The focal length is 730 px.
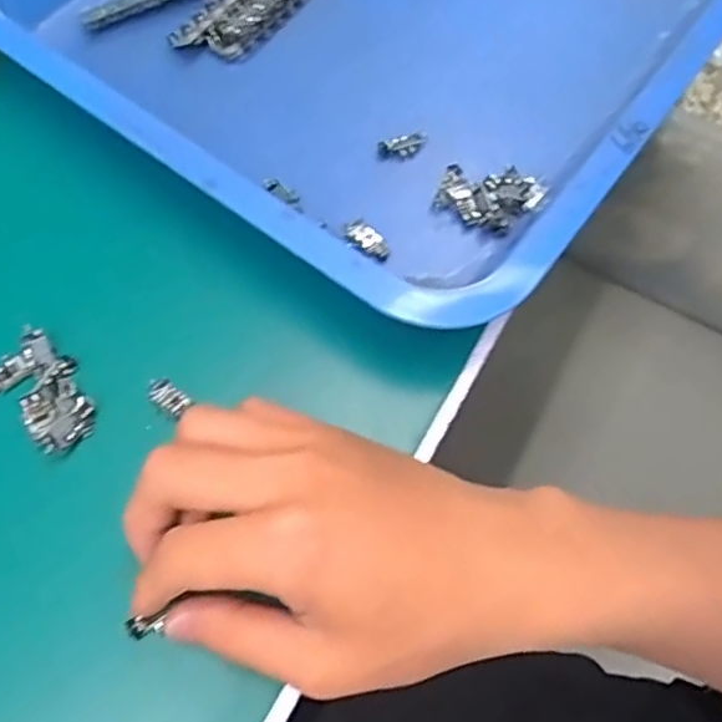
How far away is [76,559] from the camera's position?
0.345 m

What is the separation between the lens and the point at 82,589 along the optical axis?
0.341 m

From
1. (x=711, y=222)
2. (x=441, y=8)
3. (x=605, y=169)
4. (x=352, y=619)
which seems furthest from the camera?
(x=711, y=222)

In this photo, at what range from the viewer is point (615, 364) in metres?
1.133

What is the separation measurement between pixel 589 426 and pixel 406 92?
832 millimetres

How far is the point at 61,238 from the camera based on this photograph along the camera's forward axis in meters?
0.365

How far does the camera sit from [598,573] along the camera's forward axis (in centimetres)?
26.7

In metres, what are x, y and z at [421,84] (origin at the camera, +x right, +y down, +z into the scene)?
(0.033, -0.154, 0.394)

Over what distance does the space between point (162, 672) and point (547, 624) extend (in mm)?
175

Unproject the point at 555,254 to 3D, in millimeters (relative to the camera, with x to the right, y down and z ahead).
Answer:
(81, -45, 305)

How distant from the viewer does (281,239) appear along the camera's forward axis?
0.309m

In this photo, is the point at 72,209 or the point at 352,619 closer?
the point at 352,619

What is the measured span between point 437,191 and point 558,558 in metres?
0.180

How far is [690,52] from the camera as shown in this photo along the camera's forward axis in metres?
0.362

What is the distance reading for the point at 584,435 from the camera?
3.676ft

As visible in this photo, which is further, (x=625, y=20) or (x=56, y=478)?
(x=625, y=20)

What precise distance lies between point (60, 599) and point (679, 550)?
0.860 feet

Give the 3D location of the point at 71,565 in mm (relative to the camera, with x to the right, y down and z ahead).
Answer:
(-134, 94, 342)

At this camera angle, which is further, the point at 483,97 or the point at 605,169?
the point at 483,97

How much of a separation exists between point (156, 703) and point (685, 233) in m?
0.965

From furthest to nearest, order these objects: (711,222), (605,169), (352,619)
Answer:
(711,222)
(605,169)
(352,619)

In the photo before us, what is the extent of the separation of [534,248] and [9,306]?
0.254 m

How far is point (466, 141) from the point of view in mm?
378
